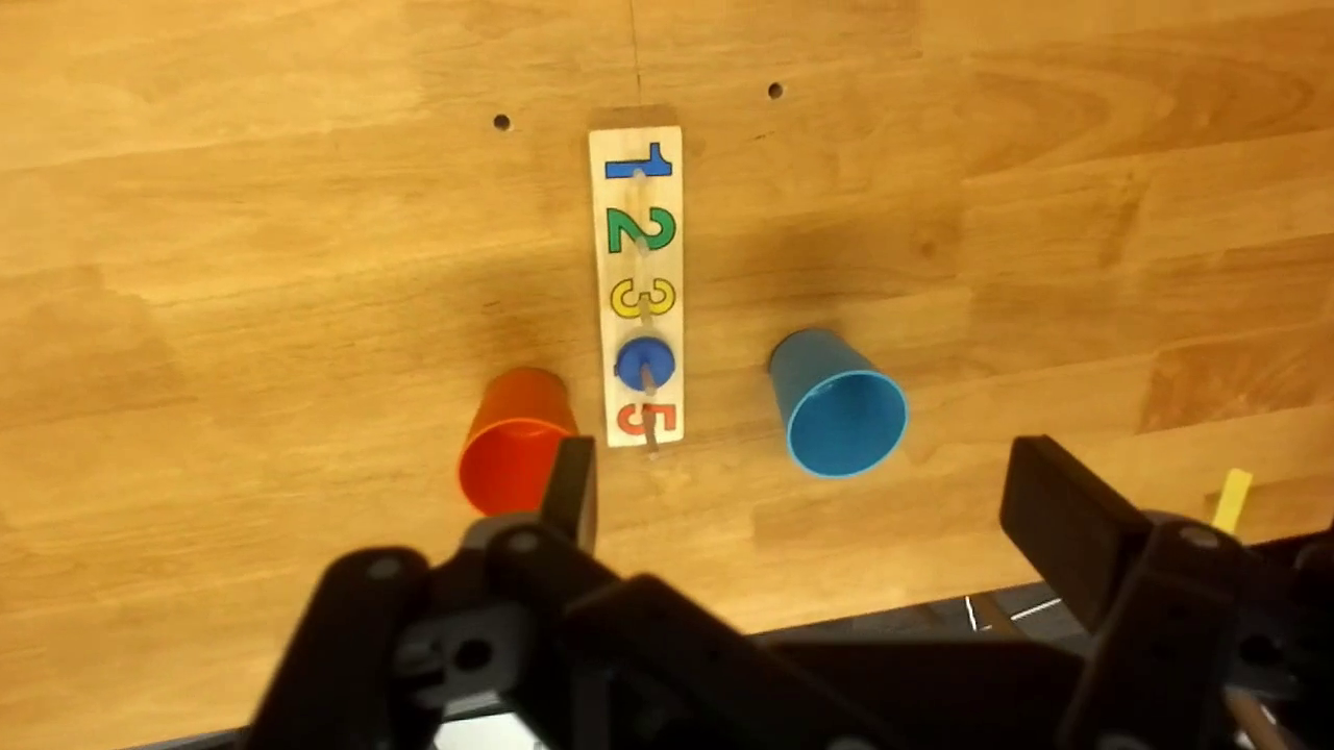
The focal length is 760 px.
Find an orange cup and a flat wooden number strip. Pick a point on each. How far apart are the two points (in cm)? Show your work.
Orange cup: at (517, 447), depth: about 53.0 cm
Flat wooden number strip: at (641, 281), depth: about 48.7 cm
Gap across the image: about 14.0 cm
Depth gap = 53.0 - 48.7 = 4.3 cm
Distance = sqrt(gap across the image^2 + depth gap^2) = sqrt(14.0^2 + 4.3^2) = 14.6 cm
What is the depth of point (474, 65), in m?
0.425
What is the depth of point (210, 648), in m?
0.596
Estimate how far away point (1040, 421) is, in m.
0.594
